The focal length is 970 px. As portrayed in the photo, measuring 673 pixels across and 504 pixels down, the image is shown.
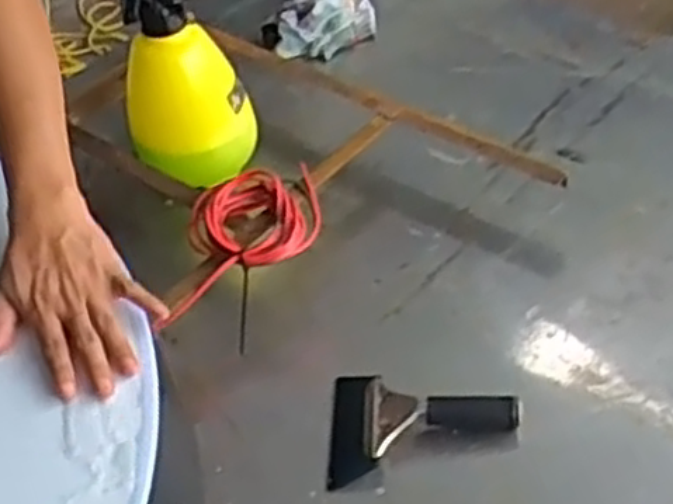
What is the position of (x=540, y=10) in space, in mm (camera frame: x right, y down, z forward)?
(297, -353, 1400)

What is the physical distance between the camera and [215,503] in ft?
2.880

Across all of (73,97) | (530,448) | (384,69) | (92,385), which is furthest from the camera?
(384,69)

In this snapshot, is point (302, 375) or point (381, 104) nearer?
point (302, 375)

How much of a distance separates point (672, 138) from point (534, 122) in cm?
17.7

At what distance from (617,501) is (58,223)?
532 millimetres

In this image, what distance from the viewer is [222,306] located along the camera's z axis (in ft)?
3.516

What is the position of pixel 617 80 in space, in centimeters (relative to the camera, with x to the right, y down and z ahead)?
(37.9, -23.2, 128.2)

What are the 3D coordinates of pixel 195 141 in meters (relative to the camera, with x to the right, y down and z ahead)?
(-0.158, -0.126, 1.130)

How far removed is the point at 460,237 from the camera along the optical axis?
1088 millimetres

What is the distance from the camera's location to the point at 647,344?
0.970 metres

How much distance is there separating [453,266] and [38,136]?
1.440 ft

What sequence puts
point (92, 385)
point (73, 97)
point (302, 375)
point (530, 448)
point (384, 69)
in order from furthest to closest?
point (384, 69), point (73, 97), point (302, 375), point (530, 448), point (92, 385)

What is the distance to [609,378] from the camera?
91.9 cm

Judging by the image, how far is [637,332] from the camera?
3.190 ft

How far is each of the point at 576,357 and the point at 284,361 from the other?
0.295 metres

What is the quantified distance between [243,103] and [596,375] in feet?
1.699

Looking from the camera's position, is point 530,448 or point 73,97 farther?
point 73,97

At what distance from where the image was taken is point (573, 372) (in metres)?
0.926

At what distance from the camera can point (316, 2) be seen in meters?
1.391

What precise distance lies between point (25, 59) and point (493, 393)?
516mm

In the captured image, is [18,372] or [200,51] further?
[200,51]

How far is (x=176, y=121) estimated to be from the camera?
3.663 feet
